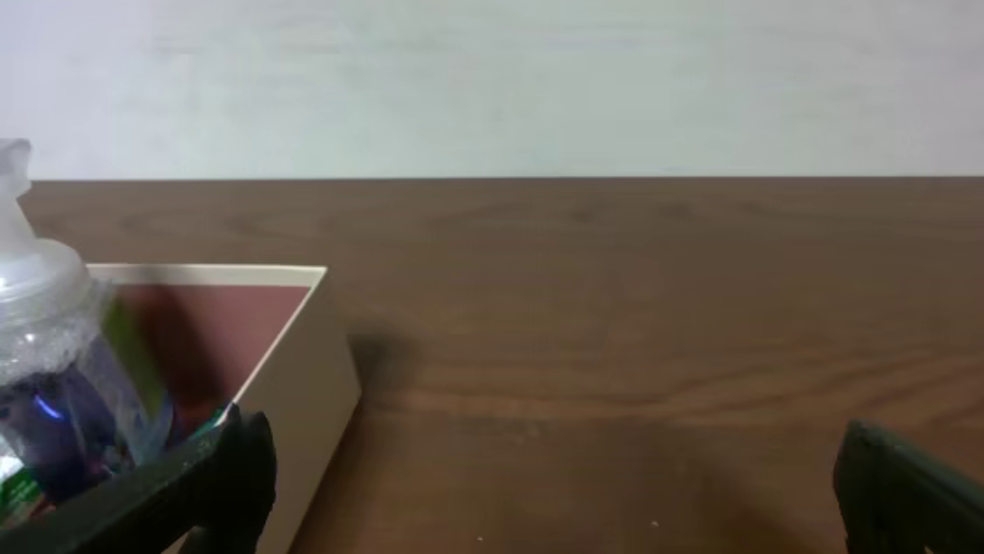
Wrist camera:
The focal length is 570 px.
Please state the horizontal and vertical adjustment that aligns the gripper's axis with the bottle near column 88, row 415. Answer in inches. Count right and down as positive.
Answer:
[-8.2, 3.9]
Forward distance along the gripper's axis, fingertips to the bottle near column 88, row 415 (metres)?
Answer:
0.125
